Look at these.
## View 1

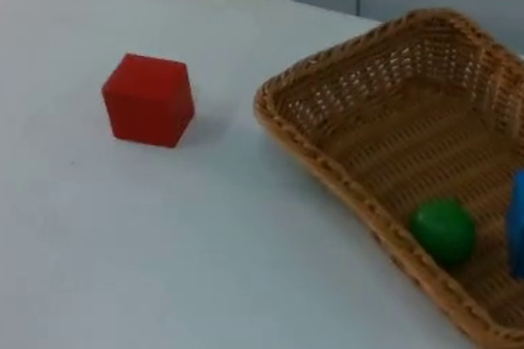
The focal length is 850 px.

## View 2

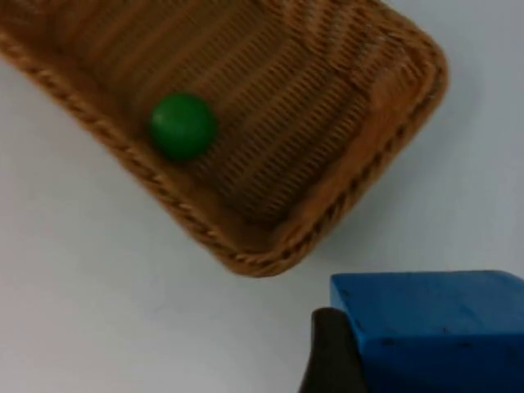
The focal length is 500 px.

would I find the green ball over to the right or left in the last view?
Left
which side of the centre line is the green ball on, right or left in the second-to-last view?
Right
